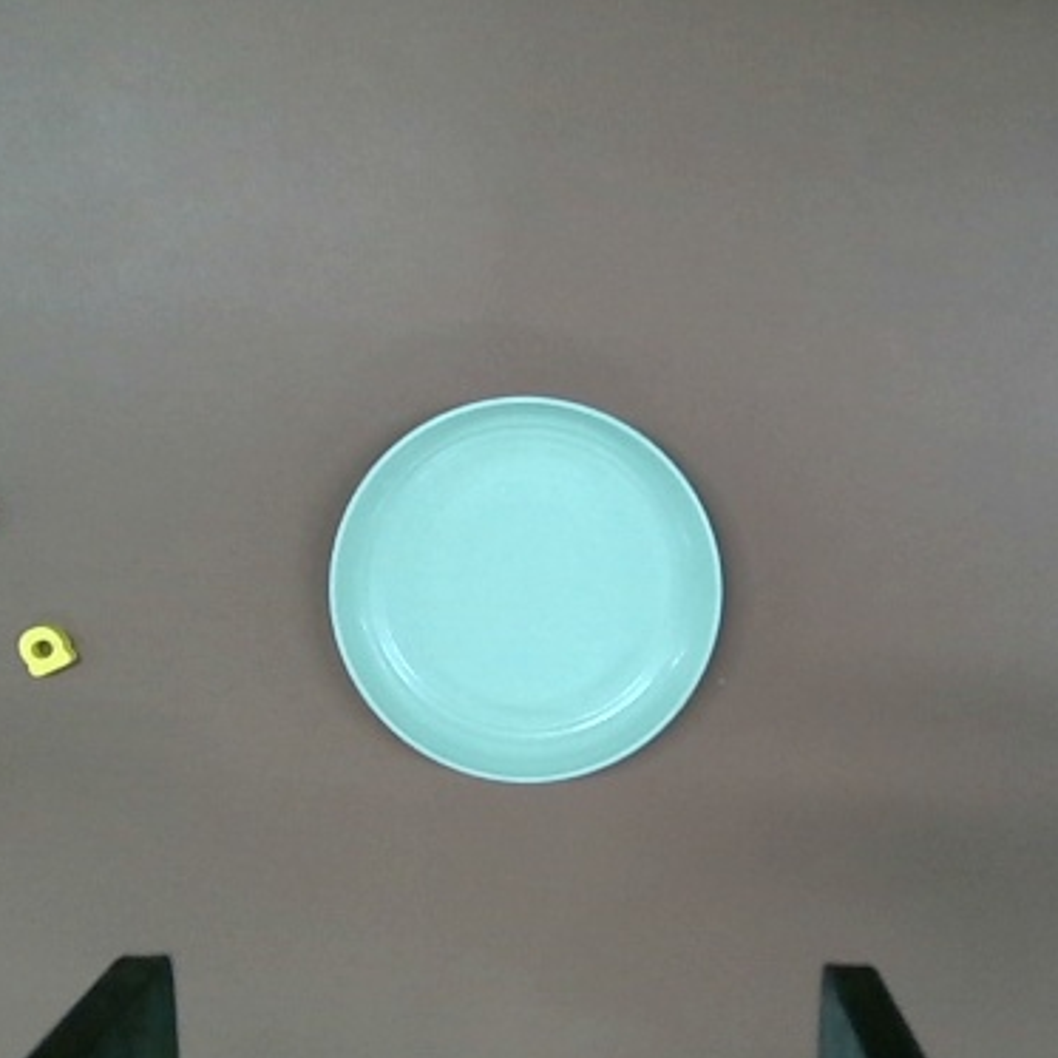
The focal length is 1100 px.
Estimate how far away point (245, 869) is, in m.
0.615
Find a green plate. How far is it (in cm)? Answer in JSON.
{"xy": [526, 591], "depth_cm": 57.9}
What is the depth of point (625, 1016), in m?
0.627
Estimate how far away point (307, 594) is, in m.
0.586
